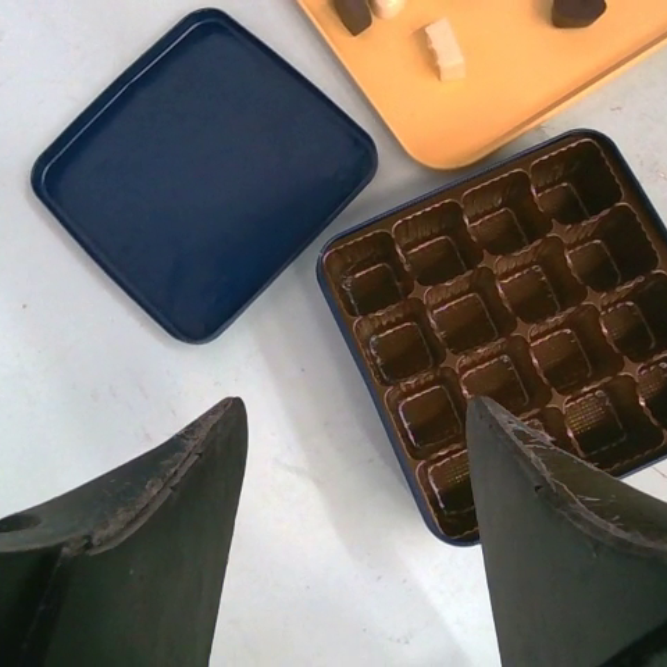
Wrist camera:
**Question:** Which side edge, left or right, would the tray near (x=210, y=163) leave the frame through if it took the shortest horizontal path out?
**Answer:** left

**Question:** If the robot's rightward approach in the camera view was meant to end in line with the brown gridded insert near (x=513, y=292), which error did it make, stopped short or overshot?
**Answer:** stopped short

